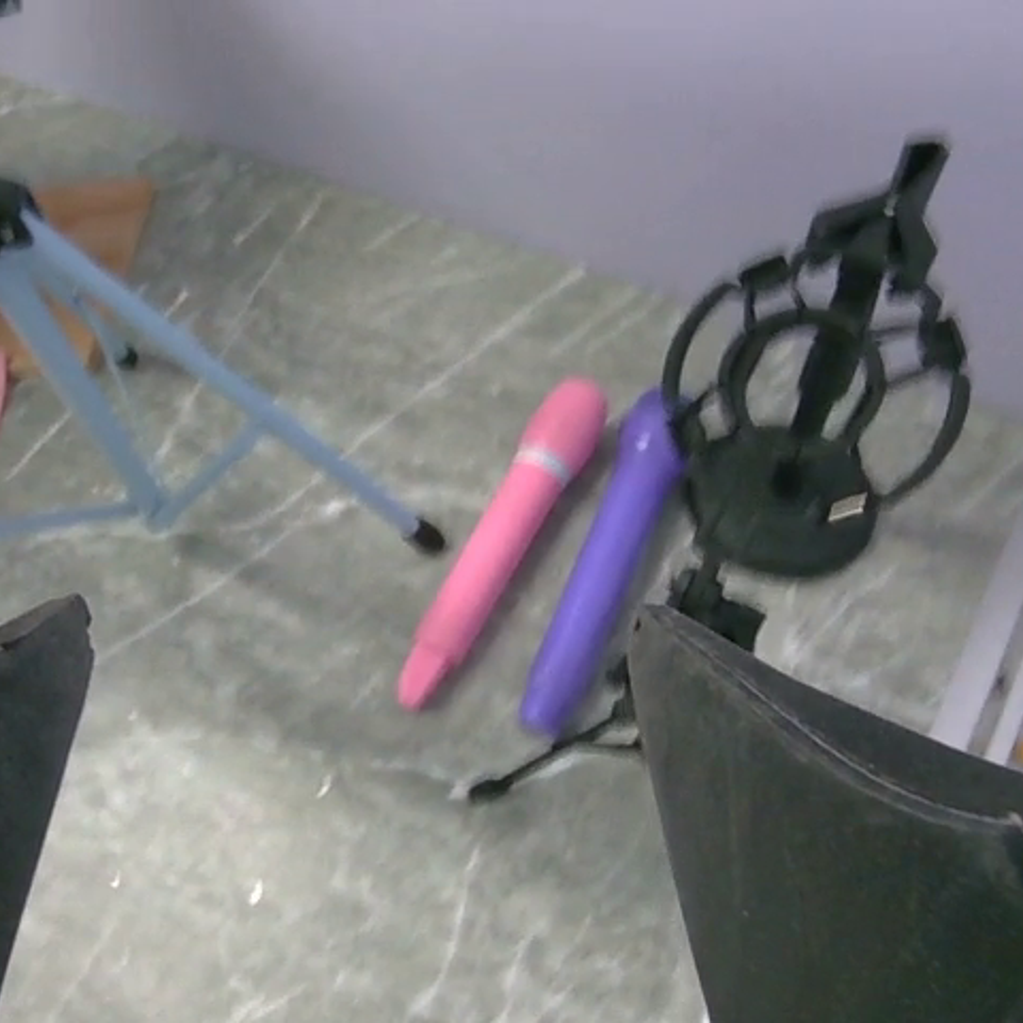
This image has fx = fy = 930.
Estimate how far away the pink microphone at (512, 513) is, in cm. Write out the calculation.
Physical span ≈ 23.5 cm
Edge pixels: (398, 697), (593, 384)
Span in the image = √((593 − 398)² + (697 − 384)²) = 369 px
Depth = focal length × physical span / span in the image = 930 × 23.5 / 369 = 59.2 cm
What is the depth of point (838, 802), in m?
0.079
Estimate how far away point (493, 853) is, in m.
0.488
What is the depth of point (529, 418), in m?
0.603
